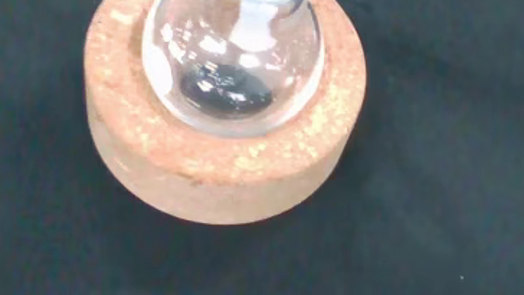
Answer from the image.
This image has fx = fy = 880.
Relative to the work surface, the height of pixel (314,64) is four centimetres.
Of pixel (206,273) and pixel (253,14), pixel (206,273) is lower.
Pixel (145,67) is three centimetres above the work surface.
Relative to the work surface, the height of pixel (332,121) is three centimetres.
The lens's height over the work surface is twenty-four centimetres.
